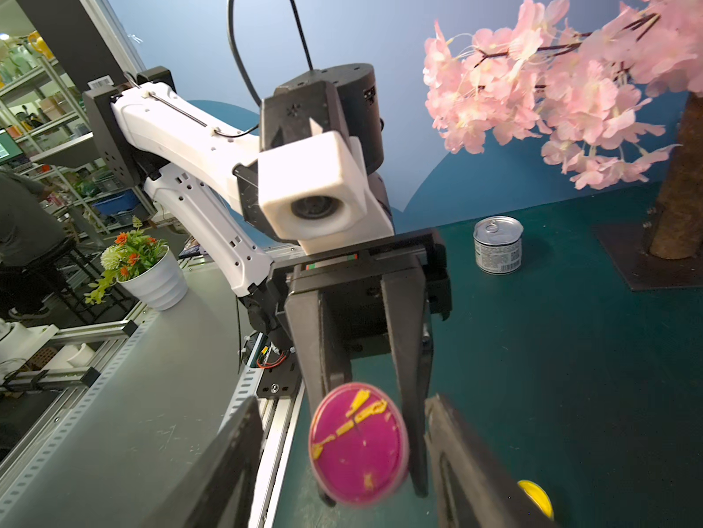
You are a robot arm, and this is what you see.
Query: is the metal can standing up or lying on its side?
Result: standing upright
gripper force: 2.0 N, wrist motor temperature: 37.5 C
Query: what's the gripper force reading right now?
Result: the gripper force is 2.0 N.
Query: Camera-to-spot at (501, 369) range? Use a full sentence.
Result: Relative to the camera, the spot at (501, 369) sits at a depth of 40.9 centimeters.
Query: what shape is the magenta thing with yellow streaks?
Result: it looks round, like a disc.
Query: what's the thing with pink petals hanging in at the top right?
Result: a blossom branch
Query: From where the camera sits, does the spot at (270, 373) lie nearer than the lid located at (357, 444)?
Result: nope
